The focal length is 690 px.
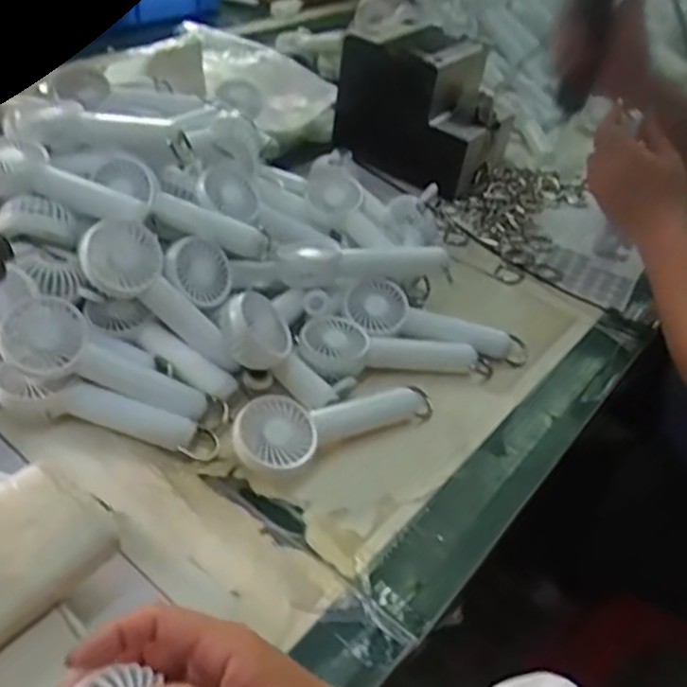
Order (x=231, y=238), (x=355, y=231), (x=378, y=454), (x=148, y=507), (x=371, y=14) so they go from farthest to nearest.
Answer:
(x=371, y=14) > (x=355, y=231) > (x=231, y=238) > (x=378, y=454) > (x=148, y=507)

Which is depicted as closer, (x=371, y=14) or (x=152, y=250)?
(x=152, y=250)

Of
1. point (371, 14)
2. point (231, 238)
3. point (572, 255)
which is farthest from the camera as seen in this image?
point (371, 14)

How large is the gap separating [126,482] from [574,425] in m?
0.352

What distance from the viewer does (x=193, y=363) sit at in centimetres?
54.0

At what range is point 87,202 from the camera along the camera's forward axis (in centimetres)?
54.9

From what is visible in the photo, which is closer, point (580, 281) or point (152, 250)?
point (152, 250)

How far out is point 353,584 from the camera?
433 mm

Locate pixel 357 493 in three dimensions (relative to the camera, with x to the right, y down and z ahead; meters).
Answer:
(0.010, 0.105, 0.486)

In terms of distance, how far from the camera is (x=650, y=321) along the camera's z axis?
0.673 meters

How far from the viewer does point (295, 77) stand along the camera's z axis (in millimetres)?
941

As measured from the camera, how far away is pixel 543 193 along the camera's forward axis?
0.849 m

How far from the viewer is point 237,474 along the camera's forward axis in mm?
486

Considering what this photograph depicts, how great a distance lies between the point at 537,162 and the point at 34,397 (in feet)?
2.224

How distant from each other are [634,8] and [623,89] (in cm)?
10.7

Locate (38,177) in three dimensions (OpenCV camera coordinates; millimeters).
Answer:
(-243, -132, 553)

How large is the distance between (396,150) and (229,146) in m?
0.228

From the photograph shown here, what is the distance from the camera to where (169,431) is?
498 mm

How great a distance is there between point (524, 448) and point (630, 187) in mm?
278

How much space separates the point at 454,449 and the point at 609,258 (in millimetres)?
350

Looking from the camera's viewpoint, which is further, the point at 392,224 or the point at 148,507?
the point at 392,224

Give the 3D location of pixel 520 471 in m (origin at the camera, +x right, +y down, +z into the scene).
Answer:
(0.133, 0.096, 0.518)

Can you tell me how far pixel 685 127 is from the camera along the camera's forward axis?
30.68 inches
